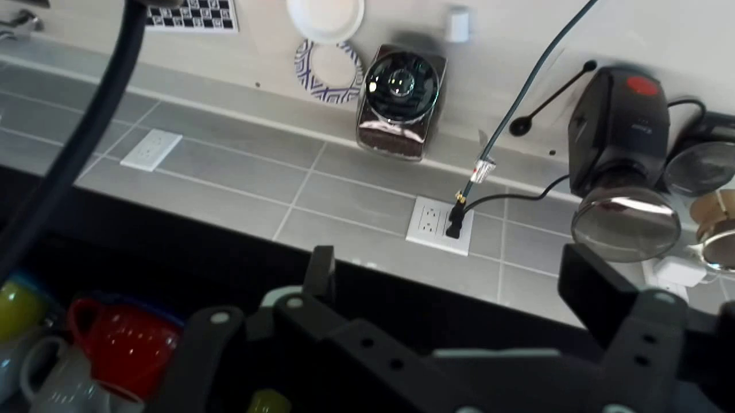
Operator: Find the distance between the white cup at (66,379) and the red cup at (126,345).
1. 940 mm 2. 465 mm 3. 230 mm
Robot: 3
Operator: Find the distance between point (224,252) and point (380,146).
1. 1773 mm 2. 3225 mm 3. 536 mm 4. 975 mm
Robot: 3
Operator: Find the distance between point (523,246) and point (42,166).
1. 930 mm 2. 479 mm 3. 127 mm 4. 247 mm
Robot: 1
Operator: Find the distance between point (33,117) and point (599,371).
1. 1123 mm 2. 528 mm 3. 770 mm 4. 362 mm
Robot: 1
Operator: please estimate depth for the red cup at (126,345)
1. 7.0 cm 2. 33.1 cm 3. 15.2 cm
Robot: 2
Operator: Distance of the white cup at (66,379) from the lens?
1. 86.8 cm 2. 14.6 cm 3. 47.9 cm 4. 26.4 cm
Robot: 3
